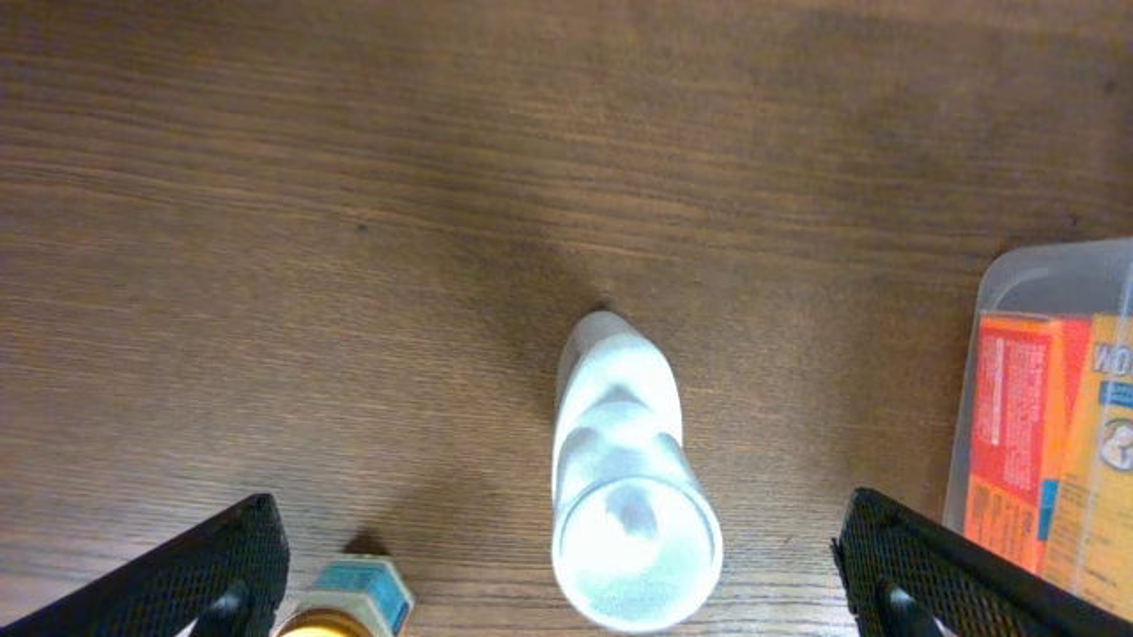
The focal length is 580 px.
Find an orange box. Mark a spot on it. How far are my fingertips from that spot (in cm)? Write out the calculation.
Where the fingertips would meet: pixel (565, 523), depth ≈ 9.5 cm
Orange box: pixel (1032, 345), depth ≈ 20.3 cm
Ahead = object depth − fingertip depth = 20.3 − 9.5 = 10.8 cm
Right of the fingertips ≈ 16.6 cm
Down from the fingertips ≈ -2.5 cm
Straight-line distance = √(ahead² + right² + down²) = √(10.8² + 16.6² + (-2.5)²) = 20.0 cm
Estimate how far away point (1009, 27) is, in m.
0.234
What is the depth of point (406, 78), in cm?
23.6
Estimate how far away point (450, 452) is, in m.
0.247
